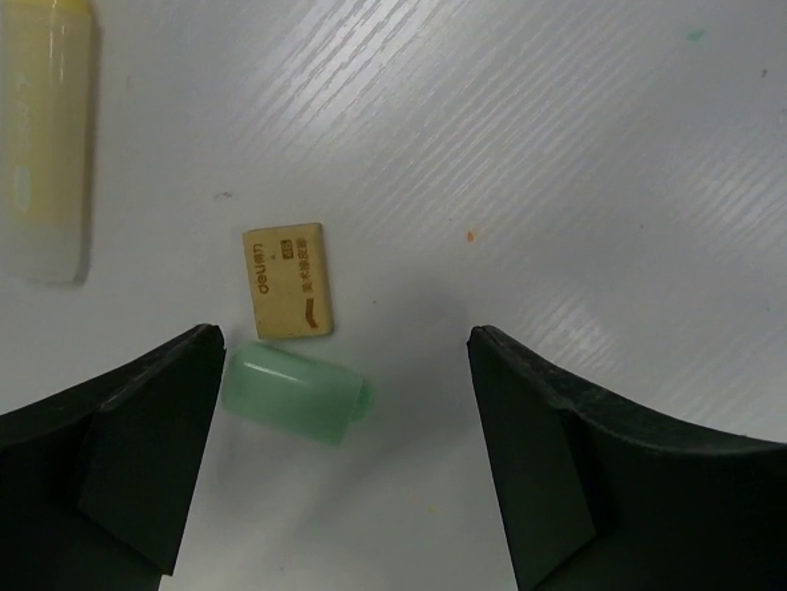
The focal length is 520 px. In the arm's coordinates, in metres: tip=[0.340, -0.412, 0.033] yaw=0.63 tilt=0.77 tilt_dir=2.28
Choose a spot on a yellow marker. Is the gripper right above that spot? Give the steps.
Yellow marker: at (47, 23)
Spot straight below the gripper: (348, 325)
Error right in the picture ≈ -0.081 m
Error up in the picture ≈ 0.088 m
Picture right, in the arm's axes = (cos(yaw), sin(yaw)) = (cos(0.63), sin(0.63)) = (0.808, 0.589)
Picture up, in the arm's axes = (-sin(yaw), cos(yaw)) = (-0.589, 0.808)
Move = error right · picture right + error up · picture up = -0.081 · (0.808, 0.589) + 0.088 · (-0.589, 0.808) = (-0.117, 0.023) m
Target = tip + move = (0.340, -0.412) + (-0.117, 0.023) = (0.223, -0.389) m
Length of the move = √((-0.117)² + 0.023²) = 0.119 m
Lined up (within 0.02 m)? 0.119 ≥ 0.02, so no
